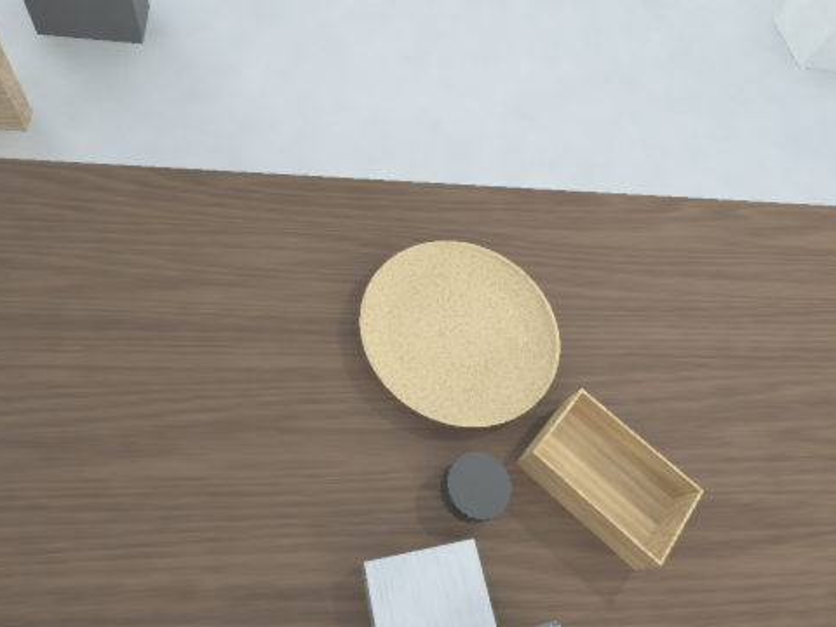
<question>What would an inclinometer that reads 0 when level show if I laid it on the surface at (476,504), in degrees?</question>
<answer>0</answer>
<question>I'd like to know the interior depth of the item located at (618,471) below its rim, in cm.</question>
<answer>3.2</answer>
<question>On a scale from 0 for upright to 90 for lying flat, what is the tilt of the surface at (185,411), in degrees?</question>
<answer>90</answer>
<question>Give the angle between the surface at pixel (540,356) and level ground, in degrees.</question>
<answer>24</answer>
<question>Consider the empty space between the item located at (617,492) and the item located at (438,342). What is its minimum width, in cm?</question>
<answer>1.7</answer>
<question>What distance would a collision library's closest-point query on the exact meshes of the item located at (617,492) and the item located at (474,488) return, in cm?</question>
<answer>1.9</answer>
